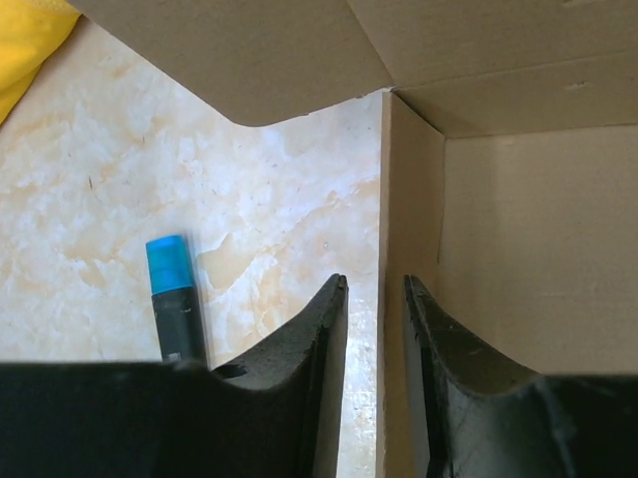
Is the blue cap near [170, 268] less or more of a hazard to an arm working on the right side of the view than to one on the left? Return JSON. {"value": "less"}
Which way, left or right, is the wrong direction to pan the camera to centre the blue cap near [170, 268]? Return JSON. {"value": "right"}
